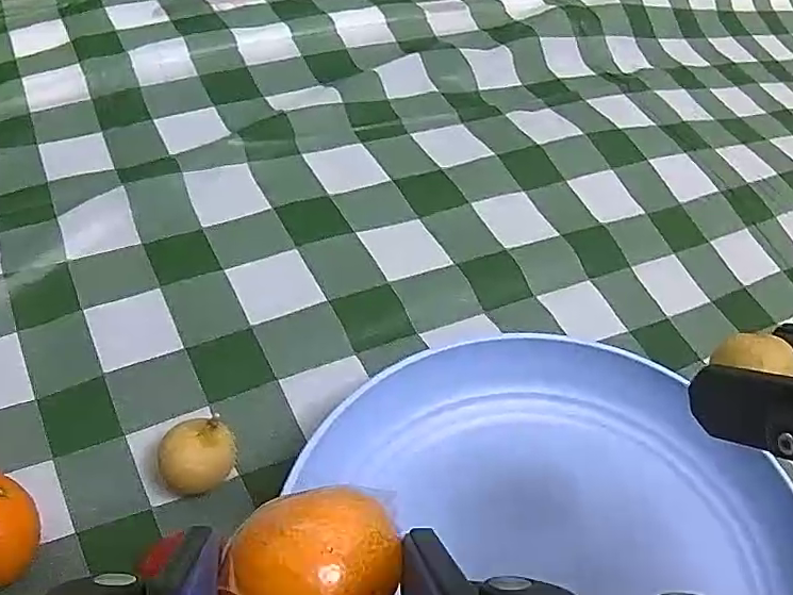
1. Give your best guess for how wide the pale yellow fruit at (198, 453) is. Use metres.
0.026 metres
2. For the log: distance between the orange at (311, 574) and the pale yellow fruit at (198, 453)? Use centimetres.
13.4 centimetres
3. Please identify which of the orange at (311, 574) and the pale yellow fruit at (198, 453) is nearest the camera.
the orange
